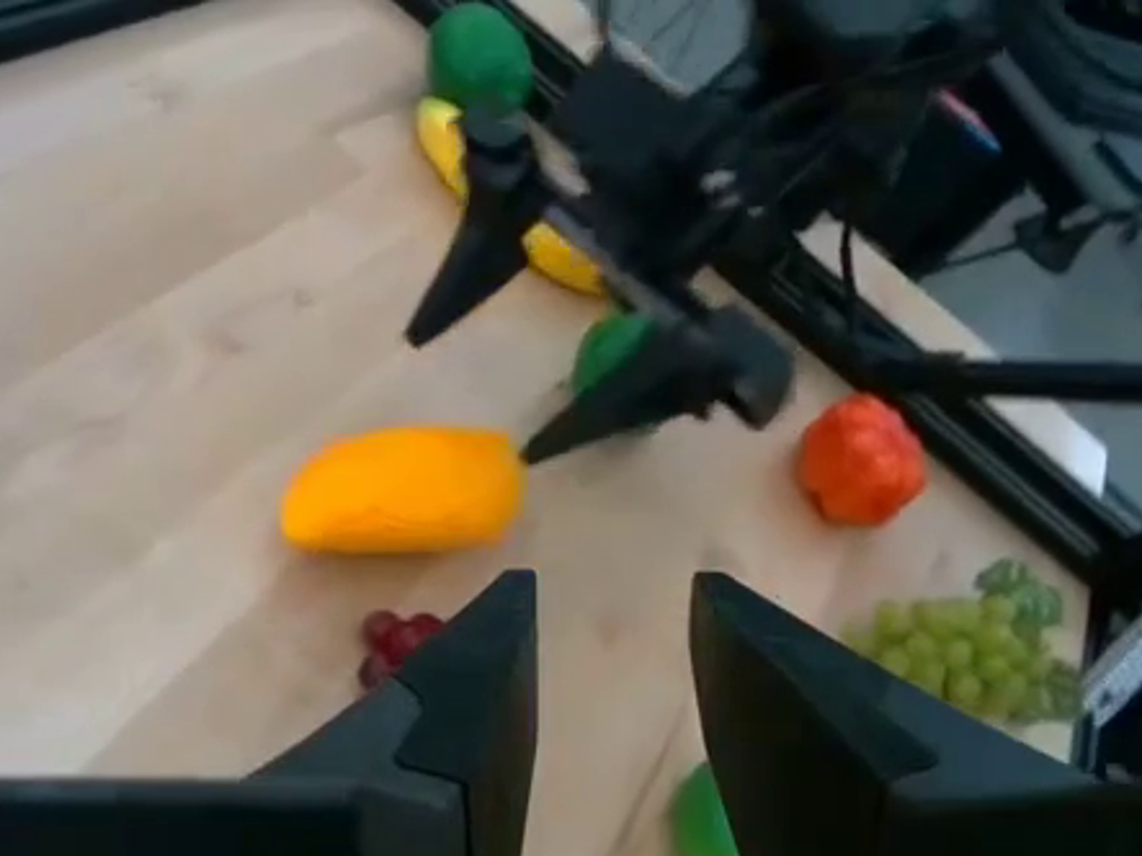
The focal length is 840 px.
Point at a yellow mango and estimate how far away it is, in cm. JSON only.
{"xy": [406, 491], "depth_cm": 35.4}
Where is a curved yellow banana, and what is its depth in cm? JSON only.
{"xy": [434, 117], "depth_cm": 52.4}
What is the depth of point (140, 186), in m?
0.432
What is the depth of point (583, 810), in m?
0.365
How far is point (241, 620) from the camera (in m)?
0.345
